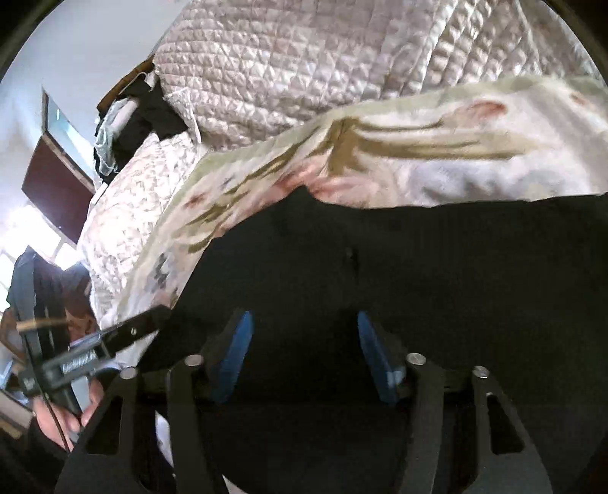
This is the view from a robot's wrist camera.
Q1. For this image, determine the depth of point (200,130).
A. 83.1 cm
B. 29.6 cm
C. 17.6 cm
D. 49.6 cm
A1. D.

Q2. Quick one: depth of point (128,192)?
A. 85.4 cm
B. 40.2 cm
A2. B.

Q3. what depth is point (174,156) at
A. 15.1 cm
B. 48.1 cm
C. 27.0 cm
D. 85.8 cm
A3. B.

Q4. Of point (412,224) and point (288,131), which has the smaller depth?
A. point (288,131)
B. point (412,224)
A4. B.

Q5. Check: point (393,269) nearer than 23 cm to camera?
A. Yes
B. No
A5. A.

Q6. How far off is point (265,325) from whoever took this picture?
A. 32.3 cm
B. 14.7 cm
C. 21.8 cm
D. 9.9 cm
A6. B.

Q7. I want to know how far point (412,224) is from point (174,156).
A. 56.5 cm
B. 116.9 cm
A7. A.

